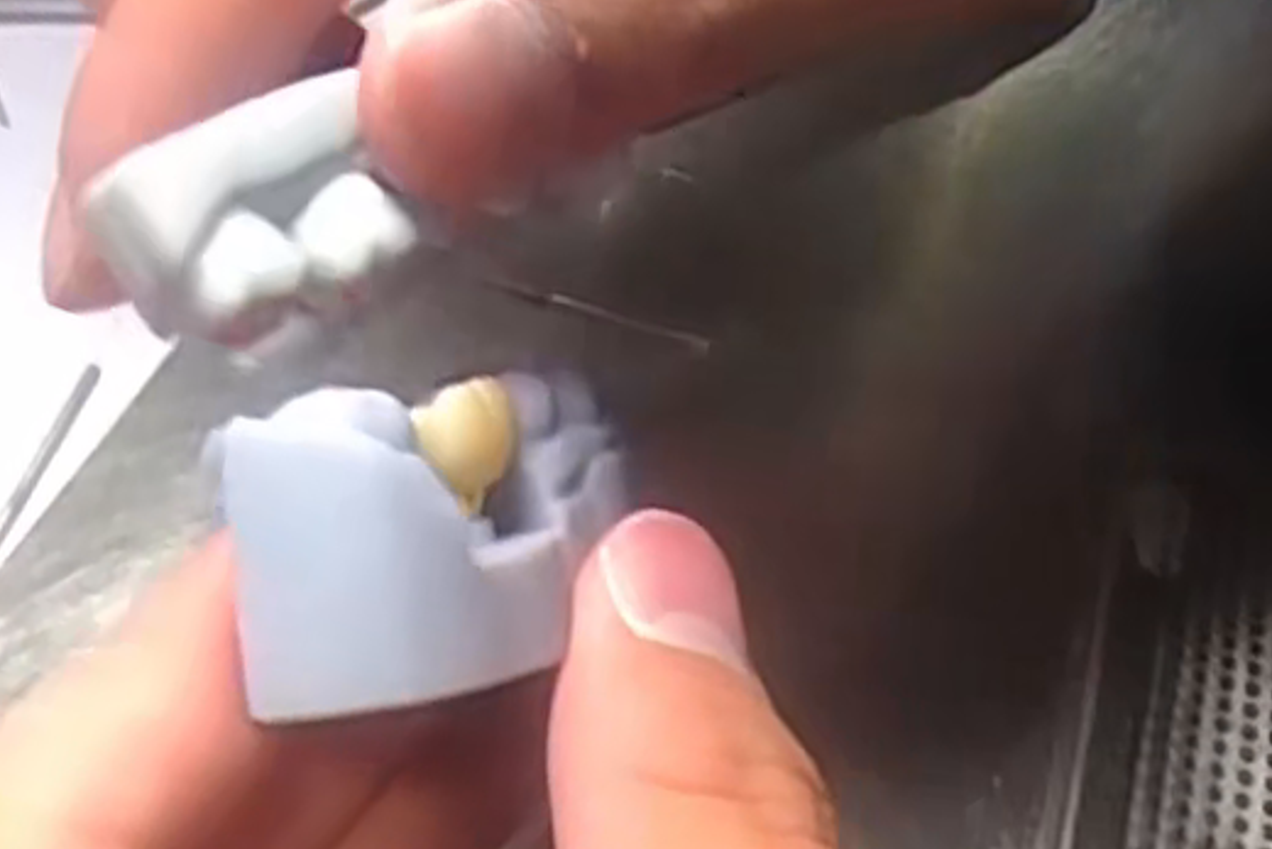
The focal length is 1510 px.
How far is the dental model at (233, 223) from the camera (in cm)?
12.5
